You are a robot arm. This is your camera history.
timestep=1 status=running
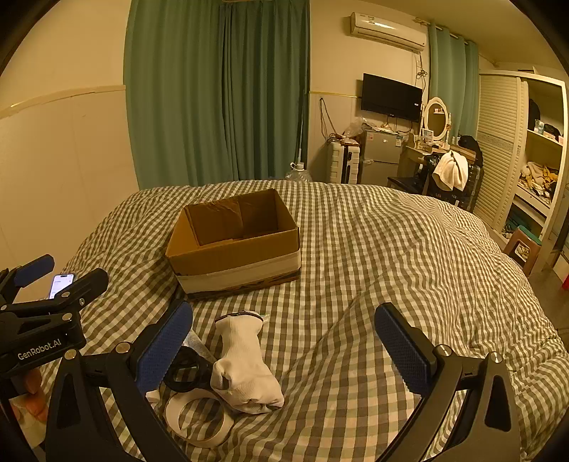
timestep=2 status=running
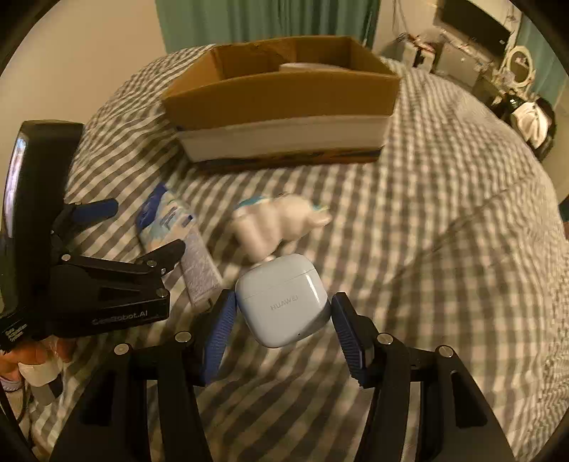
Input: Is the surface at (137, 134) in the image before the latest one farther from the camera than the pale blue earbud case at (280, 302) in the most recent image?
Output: Yes.
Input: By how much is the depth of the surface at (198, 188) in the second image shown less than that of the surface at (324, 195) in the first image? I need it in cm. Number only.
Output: 42.3
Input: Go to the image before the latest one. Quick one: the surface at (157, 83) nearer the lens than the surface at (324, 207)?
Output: No.
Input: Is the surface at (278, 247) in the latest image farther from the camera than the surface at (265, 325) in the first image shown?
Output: No.
